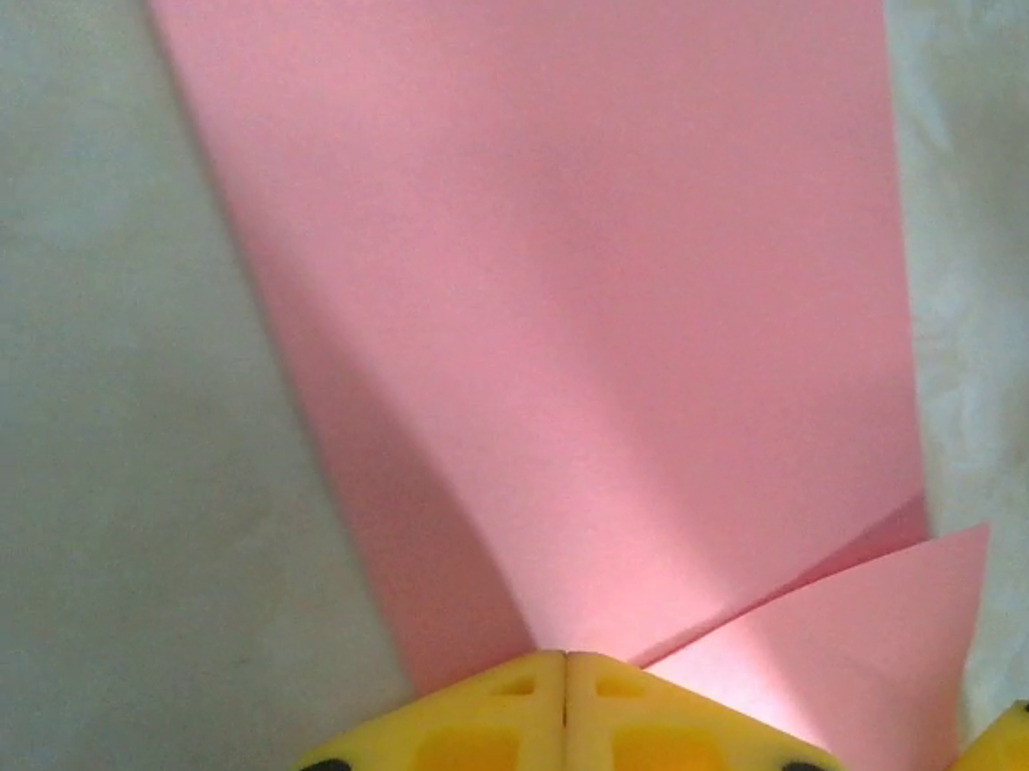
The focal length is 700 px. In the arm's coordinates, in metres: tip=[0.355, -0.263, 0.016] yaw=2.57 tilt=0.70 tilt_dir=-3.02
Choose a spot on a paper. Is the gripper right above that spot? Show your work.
Paper: pixel (848, 663)
Where the gripper would land: (554, 683)
Offset right in the picture: about 0.063 m
Offset up in the picture: about -0.009 m, after correcting for the viewing angle (in raw pixels, the point is above the landing spot)
Picture right, in the arm's axes = (cos(yaw), sin(yaw)) = (cos(2.57), sin(2.57)) = (-0.841, 0.541)
Picture up, in the arm's axes = (-sin(yaw), cos(yaw)) = (-0.541, -0.841)
Move = offset right * picture right + offset up * picture up = 0.063 * (-0.841, 0.541) + (-0.009) * (-0.541, -0.841) = (-0.048, 0.042) m
Goal = tip + move = (0.355, -0.263) + (-0.048, 0.042) = (0.307, -0.221) m
Length of the move = sqrt((-0.048)^2 + 0.042^2) = 0.064 m
Lined up (within 0.02 m)? 0.064 >= 0.02, so no
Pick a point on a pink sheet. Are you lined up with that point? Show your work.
Pink sheet: pixel (575, 248)
Where the gripper would land: (554, 683)
Offset right in the picture: about 0.002 m
Offset up in the picture: about 0.060 m
Picture right, in the arm's axes = (cos(yaw), sin(yaw)) = (cos(2.57), sin(2.57)) = (-0.841, 0.541)
Picture up, in the arm's axes = (-sin(yaw), cos(yaw)) = (-0.541, -0.841)
Move = offset right * picture right + offset up * picture up = 0.002 * (-0.841, 0.541) + 0.060 * (-0.541, -0.841) = (-0.034, -0.049) m
Goal = tip + move = (0.355, -0.263) + (-0.034, -0.049) = (0.321, -0.312) m
Length of the move = sqrt((-0.034)^2 + (-0.049)^2) = 0.060 m
Lined up (within 0.02 m)? 0.060 >= 0.02, so no
